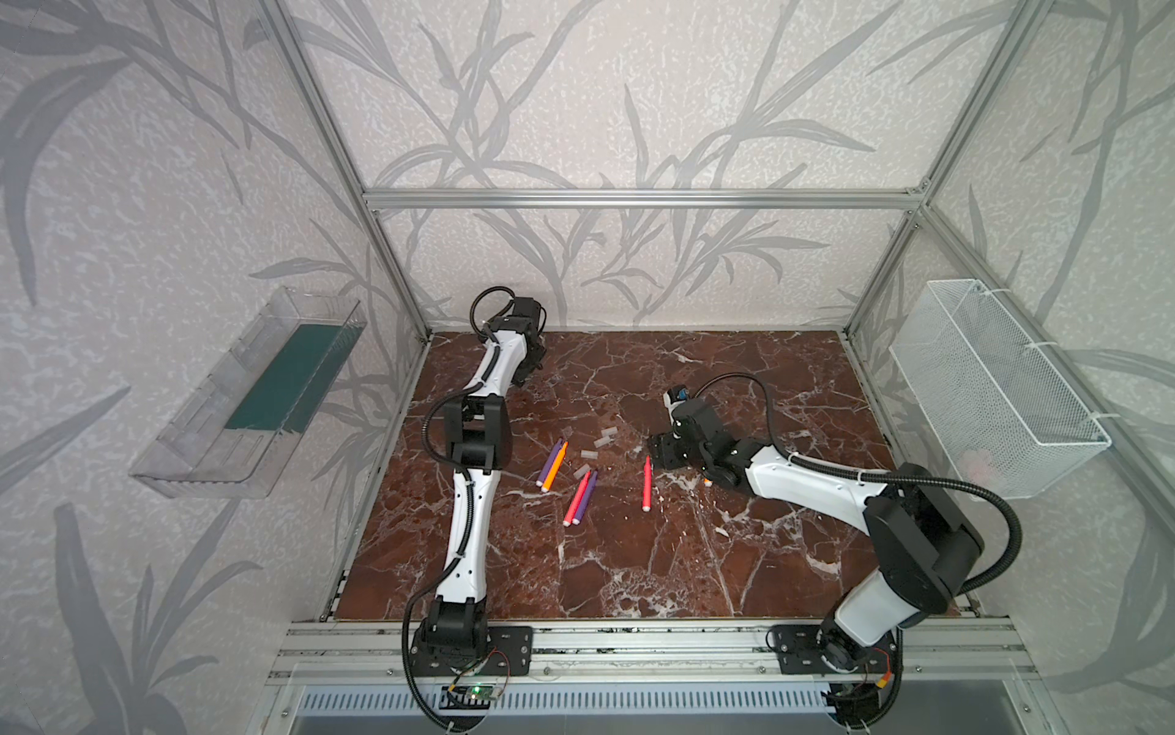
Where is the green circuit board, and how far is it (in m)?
(485, 692), 0.711 m
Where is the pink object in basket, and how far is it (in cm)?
(981, 473), 73.6 cm
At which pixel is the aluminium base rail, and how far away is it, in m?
(312, 650), 0.766 m
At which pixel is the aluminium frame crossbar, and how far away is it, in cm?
(896, 200), 96.9 cm
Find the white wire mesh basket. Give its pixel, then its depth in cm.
(1014, 417), 62.5 cm
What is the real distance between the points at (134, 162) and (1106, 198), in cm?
126.3
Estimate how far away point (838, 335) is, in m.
1.238
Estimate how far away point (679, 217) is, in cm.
103.1
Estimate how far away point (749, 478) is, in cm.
63.3
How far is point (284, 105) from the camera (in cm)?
76.7
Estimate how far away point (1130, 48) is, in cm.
60.6
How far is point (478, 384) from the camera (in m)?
0.733
